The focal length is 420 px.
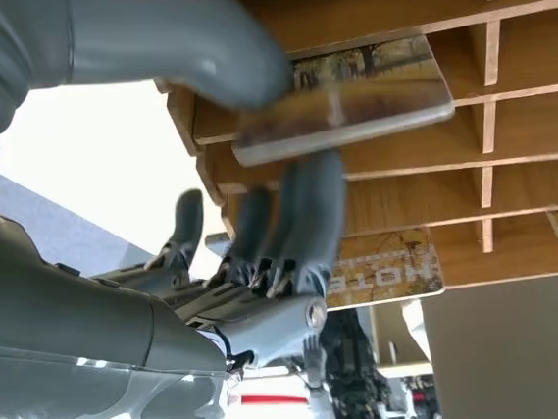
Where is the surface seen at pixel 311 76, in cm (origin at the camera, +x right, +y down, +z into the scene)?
(1.0, -4.1, 13.0)

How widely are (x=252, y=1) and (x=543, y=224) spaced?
15.2 centimetres

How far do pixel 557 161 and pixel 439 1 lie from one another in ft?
0.285

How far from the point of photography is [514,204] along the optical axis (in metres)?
0.163

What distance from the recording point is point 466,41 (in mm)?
144

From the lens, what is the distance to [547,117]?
0.489 ft

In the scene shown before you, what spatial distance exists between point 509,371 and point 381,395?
2.003 m

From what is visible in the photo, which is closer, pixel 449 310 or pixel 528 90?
pixel 528 90

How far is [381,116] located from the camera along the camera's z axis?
12.0cm

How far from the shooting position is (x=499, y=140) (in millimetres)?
150

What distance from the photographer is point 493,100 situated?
0.135 m

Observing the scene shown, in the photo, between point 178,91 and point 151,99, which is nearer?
point 178,91

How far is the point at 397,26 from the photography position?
0.124 m

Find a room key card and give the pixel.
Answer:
(341, 100)

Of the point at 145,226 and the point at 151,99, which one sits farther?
the point at 145,226

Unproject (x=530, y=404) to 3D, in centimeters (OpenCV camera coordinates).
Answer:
(15.3, 11.9, 25.1)

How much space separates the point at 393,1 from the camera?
12.8 centimetres

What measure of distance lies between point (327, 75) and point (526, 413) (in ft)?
0.799
